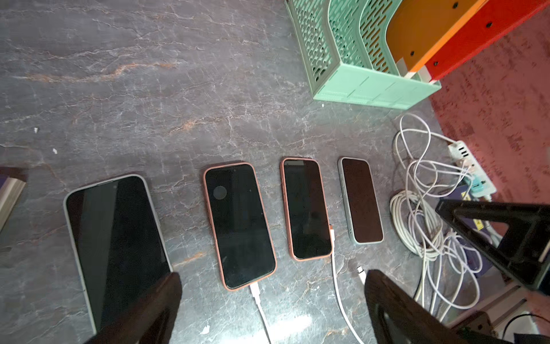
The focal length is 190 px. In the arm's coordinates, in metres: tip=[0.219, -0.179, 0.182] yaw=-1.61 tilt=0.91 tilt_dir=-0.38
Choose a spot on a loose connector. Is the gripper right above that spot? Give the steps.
Loose connector: pixel (331, 235)
Going straight down, the gripper lands at: (219, 262)
Error right in the picture ~ 0.177 m
Error up in the picture ~ 0.034 m
Picture right, in the arm's axes = (cos(yaw), sin(yaw)) = (cos(-1.61), sin(-1.61)) = (-0.039, -0.999)
Picture up, in the arm's axes = (-sin(yaw), cos(yaw)) = (0.999, -0.039)
Move = error right * picture right + error up * picture up = 0.177 * (-0.039, -0.999) + 0.034 * (0.999, -0.039) = (0.027, -0.178) m
Target = tip + move = (0.219, -0.179) + (0.027, -0.178) = (0.246, -0.357) m
Length of the move = sqrt(0.027**2 + (-0.178)**2) = 0.180 m
Lined up (within 0.02 m)? 0.180 >= 0.02, so no
